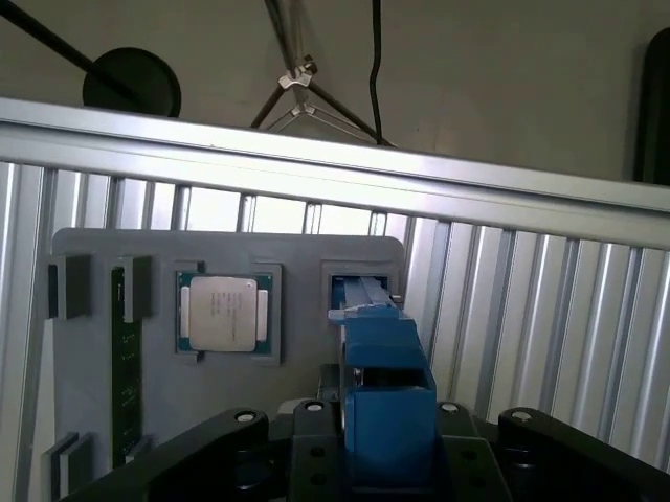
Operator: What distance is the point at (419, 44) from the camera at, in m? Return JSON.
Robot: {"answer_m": 1.099}
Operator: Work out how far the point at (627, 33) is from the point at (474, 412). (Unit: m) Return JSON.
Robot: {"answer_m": 1.302}
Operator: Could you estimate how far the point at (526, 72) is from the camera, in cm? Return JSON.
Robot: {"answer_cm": 110.3}
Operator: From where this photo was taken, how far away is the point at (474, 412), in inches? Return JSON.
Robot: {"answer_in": 10.1}
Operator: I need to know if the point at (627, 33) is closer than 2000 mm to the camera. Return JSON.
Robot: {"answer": true}
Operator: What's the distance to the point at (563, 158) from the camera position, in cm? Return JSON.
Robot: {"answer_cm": 110.2}
